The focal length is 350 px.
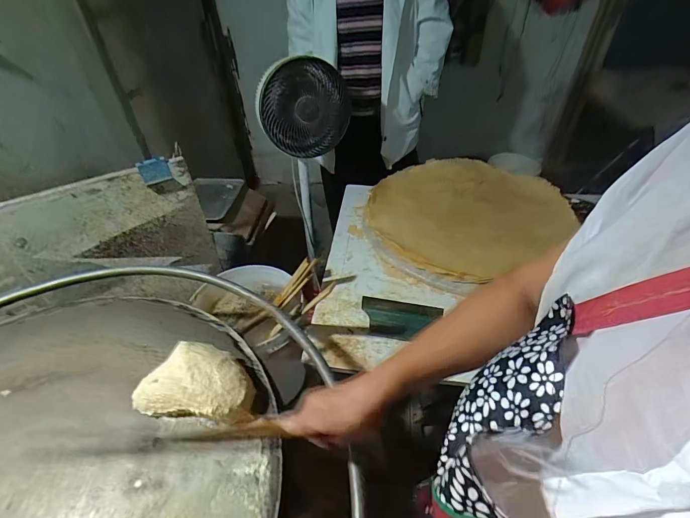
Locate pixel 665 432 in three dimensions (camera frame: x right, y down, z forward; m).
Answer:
(0.130, 0.071, 0.144)

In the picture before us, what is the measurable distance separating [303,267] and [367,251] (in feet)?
0.73

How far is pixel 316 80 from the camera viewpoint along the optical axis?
1.09 metres

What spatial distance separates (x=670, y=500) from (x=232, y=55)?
272.6 cm

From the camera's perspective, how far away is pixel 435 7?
3.673 feet

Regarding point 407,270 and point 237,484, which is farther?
point 407,270

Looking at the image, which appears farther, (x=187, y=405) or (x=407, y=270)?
(x=407, y=270)

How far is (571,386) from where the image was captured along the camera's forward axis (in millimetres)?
190

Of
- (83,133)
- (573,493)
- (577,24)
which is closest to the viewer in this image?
(573,493)

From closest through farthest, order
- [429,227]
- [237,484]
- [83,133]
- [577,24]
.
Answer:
[237,484] < [429,227] < [83,133] < [577,24]

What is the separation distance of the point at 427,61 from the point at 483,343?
1.21m

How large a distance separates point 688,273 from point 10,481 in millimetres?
672

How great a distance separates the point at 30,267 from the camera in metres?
0.81

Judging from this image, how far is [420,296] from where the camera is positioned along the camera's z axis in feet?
2.93

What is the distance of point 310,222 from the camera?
143.8cm

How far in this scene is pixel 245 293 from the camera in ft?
2.25

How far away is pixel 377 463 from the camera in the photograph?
3.724 feet

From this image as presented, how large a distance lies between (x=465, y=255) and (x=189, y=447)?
791 mm

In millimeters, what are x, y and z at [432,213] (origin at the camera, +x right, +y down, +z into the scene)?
(274, -141, 1103)

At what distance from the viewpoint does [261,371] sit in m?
0.54

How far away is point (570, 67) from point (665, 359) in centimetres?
221.4

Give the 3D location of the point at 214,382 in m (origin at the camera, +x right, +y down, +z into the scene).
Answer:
(-0.171, 0.162, 0.465)

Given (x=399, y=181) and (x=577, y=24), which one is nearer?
(x=399, y=181)
